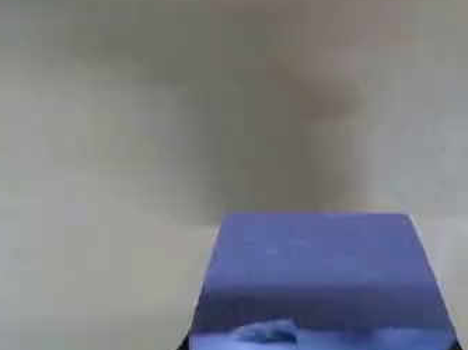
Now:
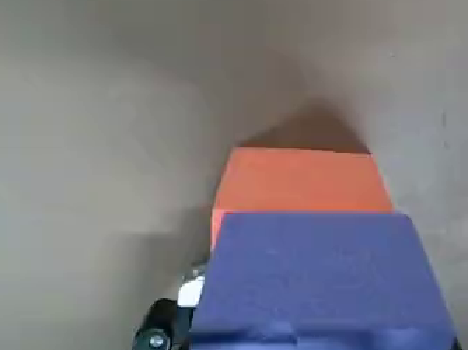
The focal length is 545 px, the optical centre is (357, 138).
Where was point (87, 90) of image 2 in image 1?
[146, 199]
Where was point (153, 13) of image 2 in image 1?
[205, 124]
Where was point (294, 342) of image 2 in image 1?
moved
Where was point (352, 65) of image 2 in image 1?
[403, 157]
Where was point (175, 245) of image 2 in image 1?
hidden
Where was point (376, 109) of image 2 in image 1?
[429, 196]
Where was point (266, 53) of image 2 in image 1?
[318, 153]
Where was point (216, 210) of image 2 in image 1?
hidden
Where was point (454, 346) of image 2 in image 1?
on the gripper
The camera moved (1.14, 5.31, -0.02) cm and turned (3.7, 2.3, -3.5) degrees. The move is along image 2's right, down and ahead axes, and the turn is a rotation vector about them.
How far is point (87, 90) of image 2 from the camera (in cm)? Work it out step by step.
Match in image 1: (146, 199)
Lens distortion: small
With the camera's turn undone = (146, 199) rotated by (-3.7, -2.3, 3.5) degrees = (114, 222)
Disparity in y = 222 − 90 = 132 px
Pixels from centre = 222 − 138 = 84 px
Depth = (focal length × move down − pixels from centre × move ahead) ÷ disparity = (545 × 5.31 − 84 × (-0.02)) ÷ 132 = (2893.95 − (-1.68)) ÷ 132 = 2895.63 ÷ 132 = 21.9 cm
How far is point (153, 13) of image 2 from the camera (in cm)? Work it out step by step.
Match in image 1: (205, 124)
Lens distortion: small
With the camera's turn undone = (205, 124) rotated by (-3.7, -2.3, 3.5) degrees = (181, 149)
Disparity in y = 149 − 13 = 136 px
Pixels from centre = 149 − 138 = 11 px
Depth = (focal length × move down − pixels from centre × move ahead) ÷ disparity = (545 × 5.31 − 11 × (-0.02)) ÷ 136 = (2893.95 − (-0.22)) ÷ 136 = 2894.17 ÷ 136 = 21.3 cm
